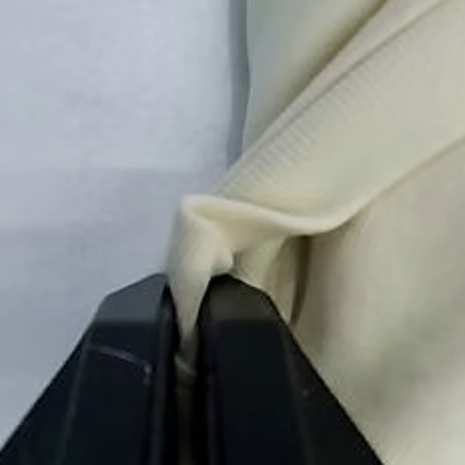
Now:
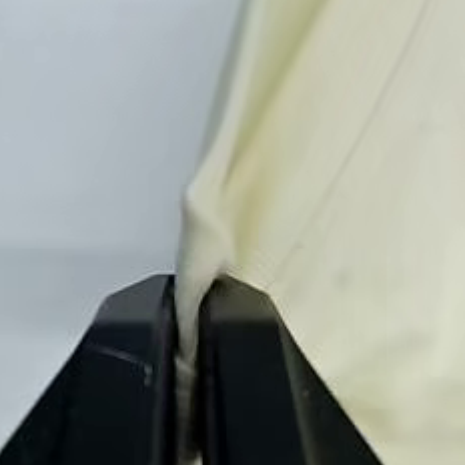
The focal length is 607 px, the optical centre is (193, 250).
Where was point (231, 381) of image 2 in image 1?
on the gripper
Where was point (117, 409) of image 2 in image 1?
on the gripper
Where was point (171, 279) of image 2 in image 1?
on the gripper
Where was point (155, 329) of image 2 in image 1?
on the gripper
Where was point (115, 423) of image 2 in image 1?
on the gripper
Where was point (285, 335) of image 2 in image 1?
on the gripper
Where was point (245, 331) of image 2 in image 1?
on the gripper
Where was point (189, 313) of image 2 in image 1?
on the gripper
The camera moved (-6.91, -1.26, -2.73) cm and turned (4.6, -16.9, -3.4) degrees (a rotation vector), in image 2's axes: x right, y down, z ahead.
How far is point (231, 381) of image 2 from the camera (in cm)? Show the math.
Same point in image 1: it moves with the camera, so can't triangulate
Depth ≈ 6.8 cm
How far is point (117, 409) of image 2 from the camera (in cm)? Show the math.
Same point in image 1: it moves with the camera, so can't triangulate
Depth ≈ 6.5 cm
